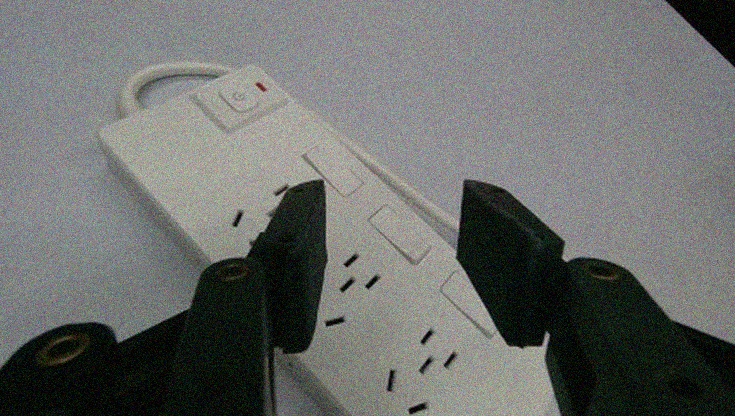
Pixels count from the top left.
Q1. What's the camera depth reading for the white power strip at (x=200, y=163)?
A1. 16.5 centimetres

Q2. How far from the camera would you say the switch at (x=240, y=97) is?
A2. 18.6 centimetres

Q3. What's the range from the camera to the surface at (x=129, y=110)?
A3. 18.4 centimetres

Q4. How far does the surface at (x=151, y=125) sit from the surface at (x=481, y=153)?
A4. 19.3 centimetres

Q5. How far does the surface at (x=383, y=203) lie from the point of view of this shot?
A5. 18.1 centimetres

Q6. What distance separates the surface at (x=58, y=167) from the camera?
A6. 17.3 centimetres

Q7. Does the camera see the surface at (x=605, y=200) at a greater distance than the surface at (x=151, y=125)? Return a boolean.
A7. true

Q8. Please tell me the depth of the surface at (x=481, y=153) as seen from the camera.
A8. 25.2 centimetres

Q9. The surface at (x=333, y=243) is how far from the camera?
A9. 16.4 centimetres

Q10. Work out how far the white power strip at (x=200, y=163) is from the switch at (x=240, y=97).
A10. 4.2 centimetres

